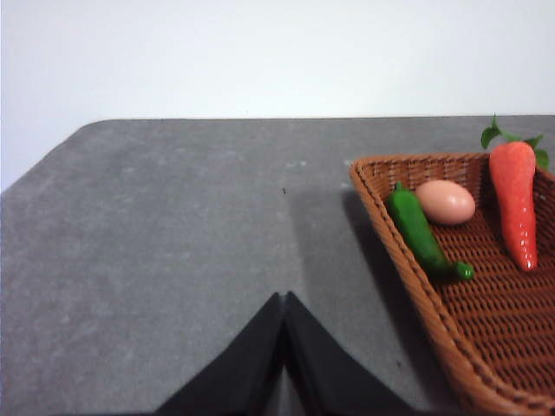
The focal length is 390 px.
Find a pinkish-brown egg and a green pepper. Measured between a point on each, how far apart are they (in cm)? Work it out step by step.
Pinkish-brown egg: at (447, 202), depth ≈ 38.0 cm
Green pepper: at (421, 232), depth ≈ 34.7 cm
Offset in the image plane ≈ 4.5 cm
Depth offset = 38.0 − 34.7 = 3.3 cm
Distance = √(offset in the image plane² + depth offset²) = √(4.5² + 3.3²) = 5.6 cm
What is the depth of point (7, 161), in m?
0.733
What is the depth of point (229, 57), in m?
0.672
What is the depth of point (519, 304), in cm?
30.7
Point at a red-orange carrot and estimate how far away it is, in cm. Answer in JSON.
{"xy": [516, 202], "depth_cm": 36.1}
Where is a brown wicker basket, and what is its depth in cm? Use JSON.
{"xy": [486, 347], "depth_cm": 27.3}
